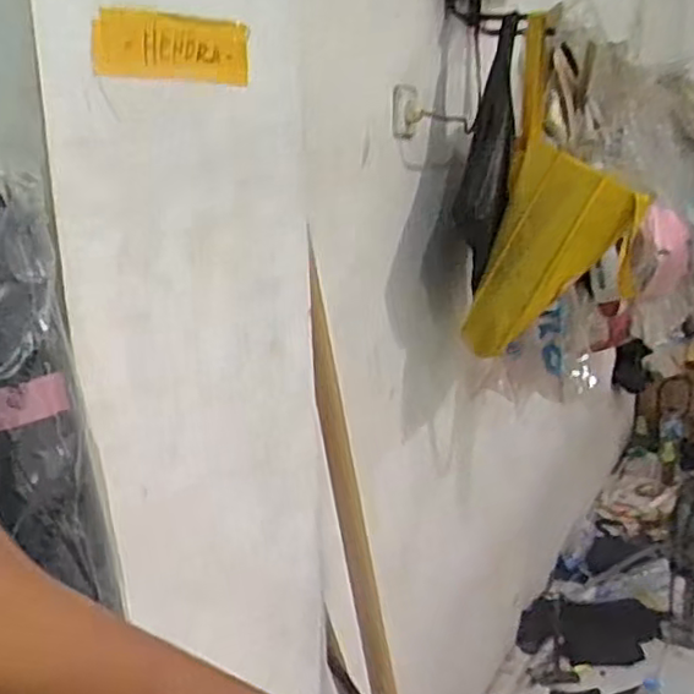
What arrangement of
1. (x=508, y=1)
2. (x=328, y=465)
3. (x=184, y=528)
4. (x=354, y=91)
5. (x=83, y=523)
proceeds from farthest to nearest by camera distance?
1. (x=508, y=1)
2. (x=354, y=91)
3. (x=328, y=465)
4. (x=184, y=528)
5. (x=83, y=523)

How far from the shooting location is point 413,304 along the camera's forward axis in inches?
63.55

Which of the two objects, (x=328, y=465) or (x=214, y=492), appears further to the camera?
(x=328, y=465)

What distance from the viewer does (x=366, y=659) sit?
3.827 feet

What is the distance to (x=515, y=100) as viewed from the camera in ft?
4.718

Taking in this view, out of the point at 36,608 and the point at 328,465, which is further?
the point at 328,465

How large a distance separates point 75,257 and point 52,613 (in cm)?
49.9

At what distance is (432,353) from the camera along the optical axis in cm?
167.5

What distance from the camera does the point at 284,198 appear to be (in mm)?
923

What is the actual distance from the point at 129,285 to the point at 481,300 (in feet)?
2.734

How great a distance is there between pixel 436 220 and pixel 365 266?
0.318 meters

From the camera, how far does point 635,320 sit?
233.3cm

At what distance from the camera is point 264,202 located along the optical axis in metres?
0.889

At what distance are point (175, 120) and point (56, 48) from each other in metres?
0.146

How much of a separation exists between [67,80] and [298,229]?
14.69 inches

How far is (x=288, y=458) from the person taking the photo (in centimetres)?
101.7

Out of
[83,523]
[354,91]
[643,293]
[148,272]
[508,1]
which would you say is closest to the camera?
[83,523]

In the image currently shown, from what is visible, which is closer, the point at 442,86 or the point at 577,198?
the point at 577,198

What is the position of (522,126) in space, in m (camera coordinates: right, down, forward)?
(0.311, -0.392, 1.421)

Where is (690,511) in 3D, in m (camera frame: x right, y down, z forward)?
(0.978, 0.466, 2.287)

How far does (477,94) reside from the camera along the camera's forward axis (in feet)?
4.782

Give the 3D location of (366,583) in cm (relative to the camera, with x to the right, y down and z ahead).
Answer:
(2.8, 34.1, 115.2)

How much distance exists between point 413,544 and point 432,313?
513 millimetres
